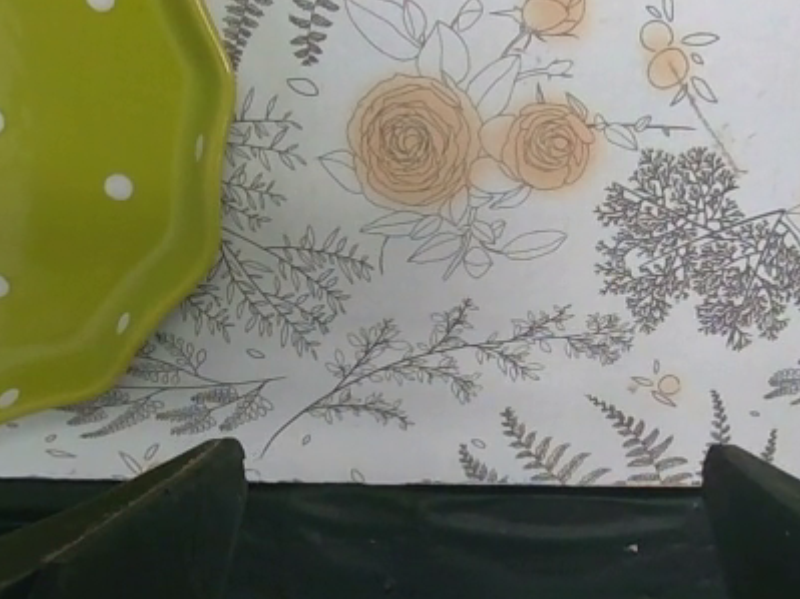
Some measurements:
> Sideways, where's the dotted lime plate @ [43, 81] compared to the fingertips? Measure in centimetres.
I'd say 12.1 centimetres left.
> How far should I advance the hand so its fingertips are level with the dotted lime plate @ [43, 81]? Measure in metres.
Estimated 0.117 metres.
